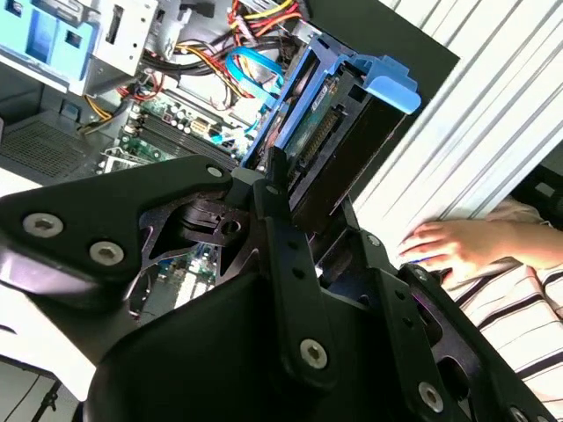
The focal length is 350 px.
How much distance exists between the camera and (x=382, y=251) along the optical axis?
0.397ft

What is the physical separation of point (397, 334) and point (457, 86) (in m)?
0.45

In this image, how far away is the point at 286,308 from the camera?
0.07m

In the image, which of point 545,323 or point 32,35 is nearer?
point 32,35

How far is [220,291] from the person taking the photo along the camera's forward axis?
0.08 meters

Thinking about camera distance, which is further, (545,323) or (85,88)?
(545,323)

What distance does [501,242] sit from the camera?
0.51 meters

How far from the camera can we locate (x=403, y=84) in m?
0.11

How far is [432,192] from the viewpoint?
1.669ft

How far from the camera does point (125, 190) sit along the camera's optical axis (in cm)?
8.4

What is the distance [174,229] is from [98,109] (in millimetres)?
352

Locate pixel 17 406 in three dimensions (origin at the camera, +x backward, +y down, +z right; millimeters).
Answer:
(-1229, 704, -937)

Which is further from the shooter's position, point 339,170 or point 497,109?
point 497,109

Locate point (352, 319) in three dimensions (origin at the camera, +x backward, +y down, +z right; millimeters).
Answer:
(-87, 28, 18)

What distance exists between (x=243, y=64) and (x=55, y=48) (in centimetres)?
16.6

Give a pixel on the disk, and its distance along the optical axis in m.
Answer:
(339, 145), 0.120 m

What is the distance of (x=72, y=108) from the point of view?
0.45m

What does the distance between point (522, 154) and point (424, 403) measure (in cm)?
52.4
